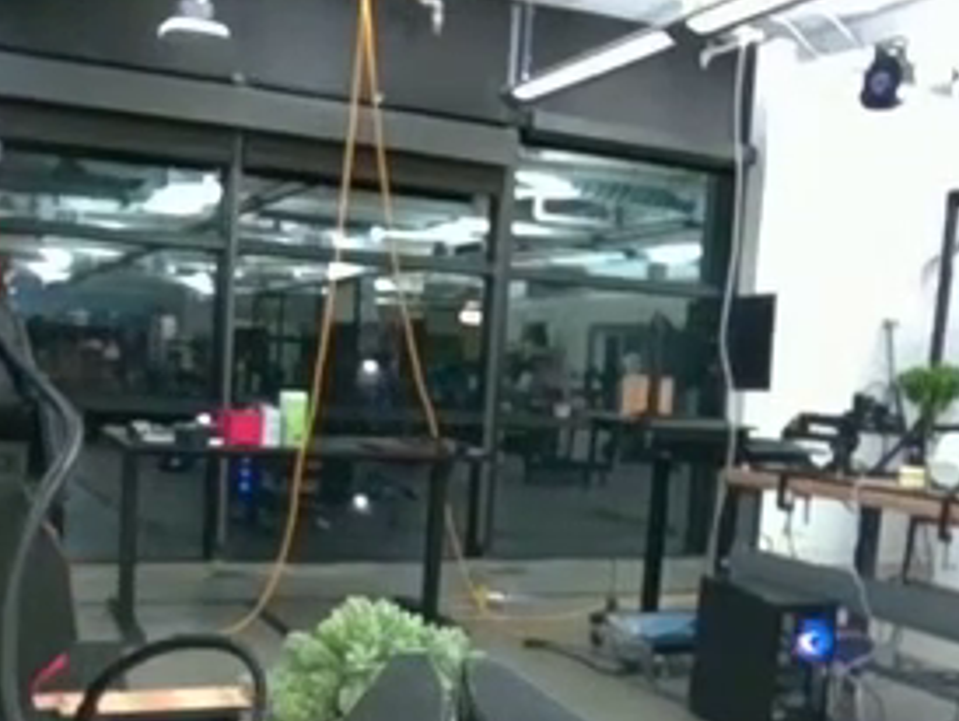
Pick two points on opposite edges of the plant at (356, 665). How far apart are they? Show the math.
Real span ≈ 10.0 cm
Opposite edges: (271, 713), (434, 623)
Span in pixels = √((434 - 271)² + (713 - 623)²) = 186 px
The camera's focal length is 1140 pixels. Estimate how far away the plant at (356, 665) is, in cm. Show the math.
Distance from the camera = focal length · real span / span in pixels = 1140 · 10.0 / 186 = 61.3 cm
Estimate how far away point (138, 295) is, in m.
4.89
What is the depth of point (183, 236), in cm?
492.0
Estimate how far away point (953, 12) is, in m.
4.99
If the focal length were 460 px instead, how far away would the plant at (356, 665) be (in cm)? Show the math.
Distance from the camera = focal length · real span / span in pixels = 460 · 10.0 / 186 = 24.7 cm
